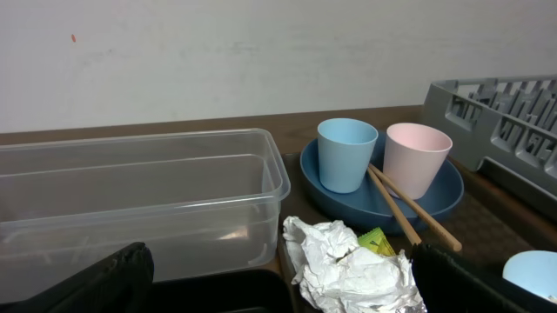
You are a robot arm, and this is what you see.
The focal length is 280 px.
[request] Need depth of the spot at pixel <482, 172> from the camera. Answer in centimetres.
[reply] The camera is 43.7 centimetres from the spot at pixel <482, 172>.
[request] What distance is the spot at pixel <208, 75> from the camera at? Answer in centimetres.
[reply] That's 55.1 centimetres.
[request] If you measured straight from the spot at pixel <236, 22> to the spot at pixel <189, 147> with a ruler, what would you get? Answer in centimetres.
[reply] It comes to 30.1 centimetres.
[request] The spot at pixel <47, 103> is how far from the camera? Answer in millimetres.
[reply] Close to 514 millimetres.
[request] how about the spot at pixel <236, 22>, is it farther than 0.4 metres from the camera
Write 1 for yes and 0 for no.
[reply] 1
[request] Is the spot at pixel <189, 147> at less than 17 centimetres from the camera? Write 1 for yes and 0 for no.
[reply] 0
